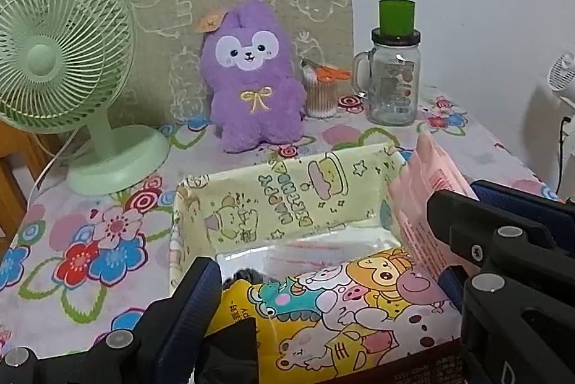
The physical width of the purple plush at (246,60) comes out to 12 centimetres.
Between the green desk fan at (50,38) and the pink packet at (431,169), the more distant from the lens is the green desk fan.
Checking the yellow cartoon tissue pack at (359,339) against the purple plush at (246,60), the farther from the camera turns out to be the purple plush.
